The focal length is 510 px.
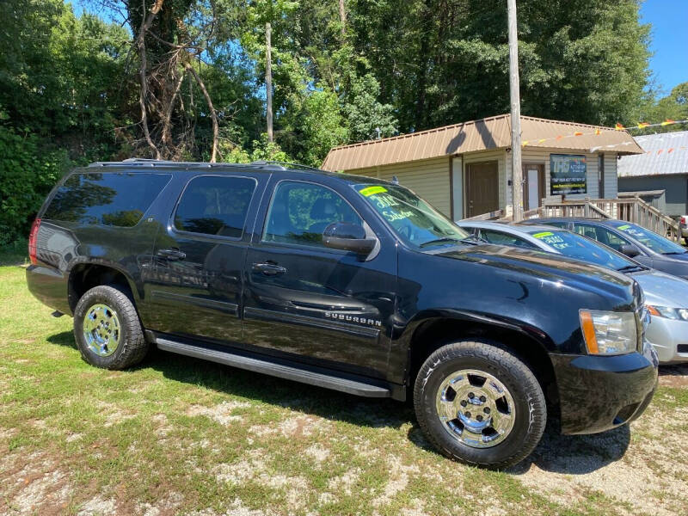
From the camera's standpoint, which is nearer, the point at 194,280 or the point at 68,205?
the point at 194,280

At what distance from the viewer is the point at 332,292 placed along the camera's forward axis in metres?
3.52

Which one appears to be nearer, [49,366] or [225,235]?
[225,235]

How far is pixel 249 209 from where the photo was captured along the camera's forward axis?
13.2 ft

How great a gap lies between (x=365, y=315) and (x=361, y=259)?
0.38 metres

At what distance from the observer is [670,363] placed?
4902mm

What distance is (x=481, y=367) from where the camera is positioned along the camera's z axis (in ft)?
10.2

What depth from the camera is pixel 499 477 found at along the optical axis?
10.1 feet

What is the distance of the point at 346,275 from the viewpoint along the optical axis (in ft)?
11.4

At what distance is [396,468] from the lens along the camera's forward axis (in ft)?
10.5

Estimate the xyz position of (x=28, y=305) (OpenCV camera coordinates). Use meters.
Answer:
(-4.76, 0.72, 7.65)

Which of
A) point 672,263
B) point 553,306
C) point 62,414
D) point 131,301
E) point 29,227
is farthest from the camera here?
point 29,227

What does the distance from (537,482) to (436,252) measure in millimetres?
1553

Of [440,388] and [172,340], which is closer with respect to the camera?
[440,388]

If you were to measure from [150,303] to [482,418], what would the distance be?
2.91 meters

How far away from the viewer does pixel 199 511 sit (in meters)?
2.72

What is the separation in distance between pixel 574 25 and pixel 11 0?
20556 millimetres

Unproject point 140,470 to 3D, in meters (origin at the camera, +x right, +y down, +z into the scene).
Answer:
(-1.24, 1.30, 3.09)

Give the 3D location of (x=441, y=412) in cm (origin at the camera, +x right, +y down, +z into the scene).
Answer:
(62, 99, 324)

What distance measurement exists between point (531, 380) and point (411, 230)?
4.30 feet

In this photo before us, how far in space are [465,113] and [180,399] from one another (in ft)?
75.6

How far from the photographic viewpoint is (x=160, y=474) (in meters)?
3.05

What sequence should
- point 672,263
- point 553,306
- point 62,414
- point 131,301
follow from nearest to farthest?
point 553,306 → point 62,414 → point 131,301 → point 672,263
